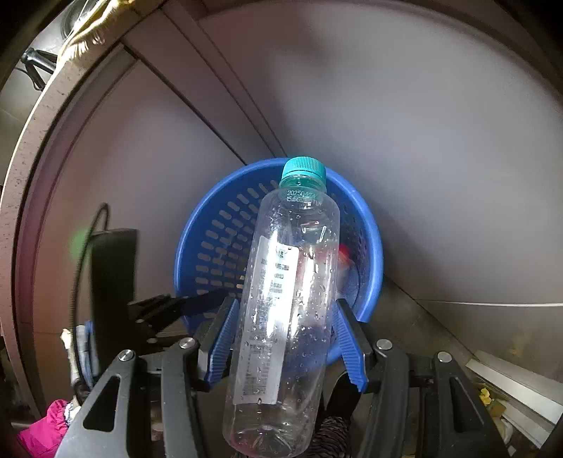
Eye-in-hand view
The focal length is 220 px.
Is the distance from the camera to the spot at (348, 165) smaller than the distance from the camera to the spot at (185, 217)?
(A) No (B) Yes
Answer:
(B)
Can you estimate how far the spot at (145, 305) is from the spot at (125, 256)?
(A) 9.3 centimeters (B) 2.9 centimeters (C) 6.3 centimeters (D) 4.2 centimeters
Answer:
(A)
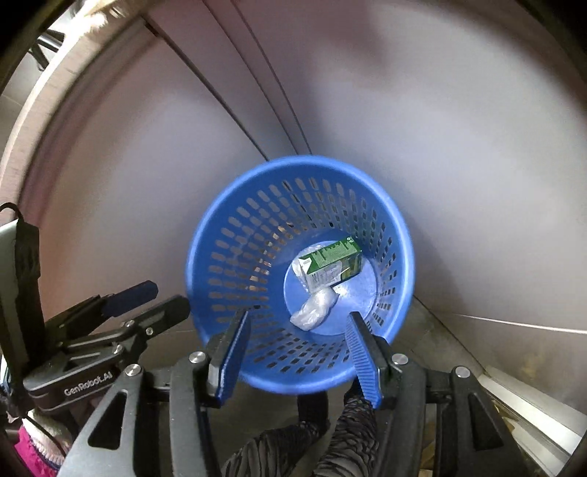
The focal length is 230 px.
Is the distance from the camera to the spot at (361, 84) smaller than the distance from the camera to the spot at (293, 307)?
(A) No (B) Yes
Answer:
(B)
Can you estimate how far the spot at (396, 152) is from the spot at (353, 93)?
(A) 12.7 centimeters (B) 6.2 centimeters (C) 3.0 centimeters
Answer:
(B)
